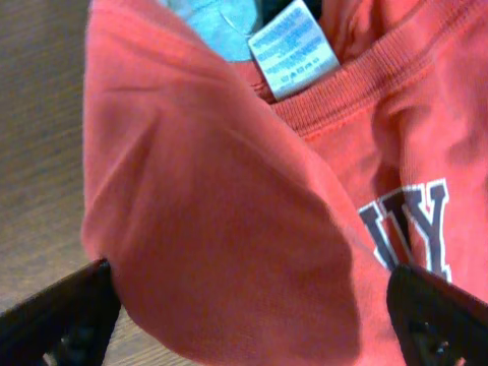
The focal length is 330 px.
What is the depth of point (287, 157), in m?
0.106
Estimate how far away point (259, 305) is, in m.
0.097
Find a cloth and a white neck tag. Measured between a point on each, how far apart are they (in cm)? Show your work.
Cloth: at (261, 199), depth ≈ 10.3 cm
White neck tag: at (293, 54), depth ≈ 15.4 cm
Offset across the image ≈ 6.7 cm
Depth offset = 15.4 - 10.3 = 5.1 cm
Total distance = sqrt(offset across the image^2 + depth offset^2) = sqrt(6.7^2 + 5.1^2) = 8.4 cm
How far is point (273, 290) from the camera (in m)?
0.098
